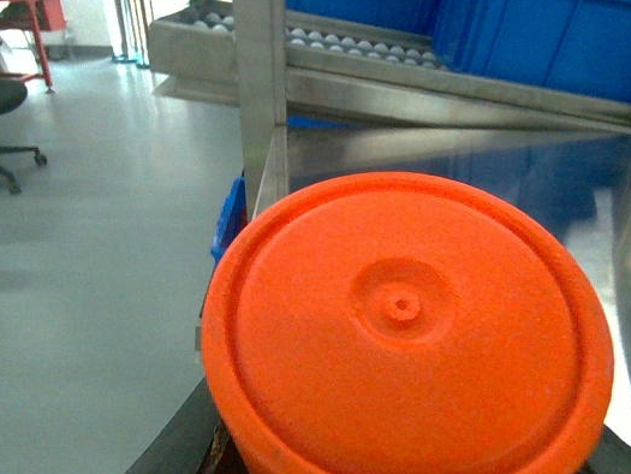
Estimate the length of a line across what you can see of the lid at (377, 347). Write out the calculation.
Physical size ~ 5.4 cm
Endpoints: (203, 347), (611, 347)
Size in the image = 611 - 203 = 408 px
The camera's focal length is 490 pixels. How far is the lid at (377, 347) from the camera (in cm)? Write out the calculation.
Depth = focal length * physical size / size in the image = 490 * 5.4 / 408 = 6.5 cm
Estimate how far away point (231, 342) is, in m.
0.064
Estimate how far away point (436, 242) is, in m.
0.066
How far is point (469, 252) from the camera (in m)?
0.066
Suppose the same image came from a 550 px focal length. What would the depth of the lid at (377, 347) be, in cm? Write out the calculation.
Depth = focal length * physical size / size in the image = 550 * 5.4 / 408 = 7.3 cm
